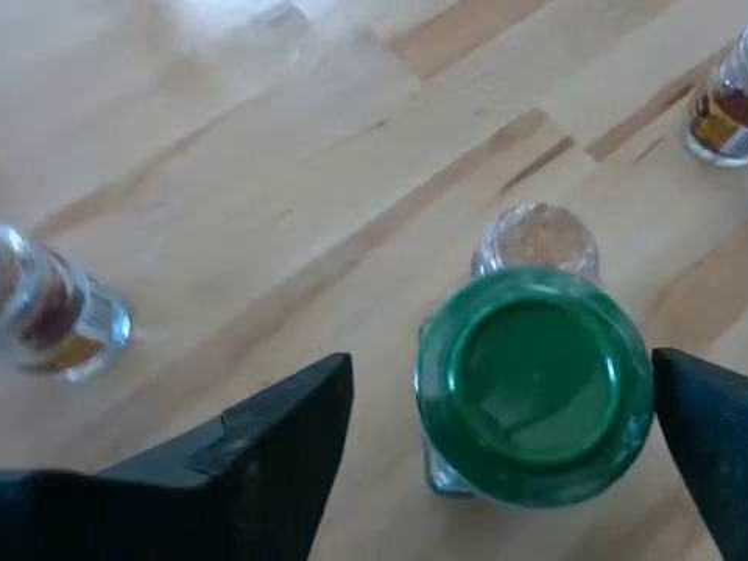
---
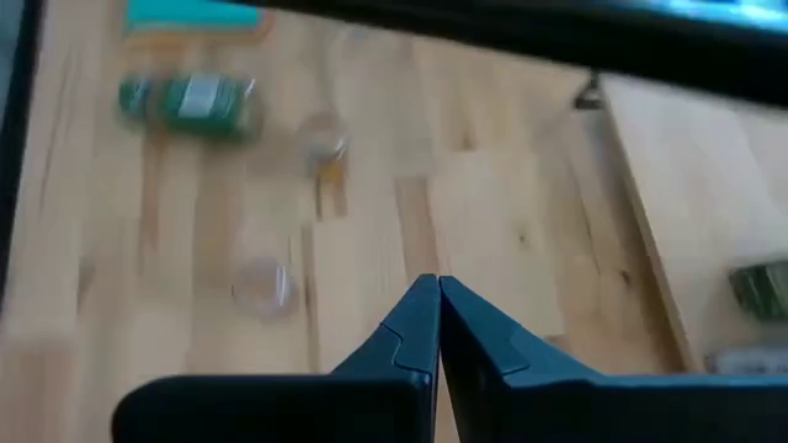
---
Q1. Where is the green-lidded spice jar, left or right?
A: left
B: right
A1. A

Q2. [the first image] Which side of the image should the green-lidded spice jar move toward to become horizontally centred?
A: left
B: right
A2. A

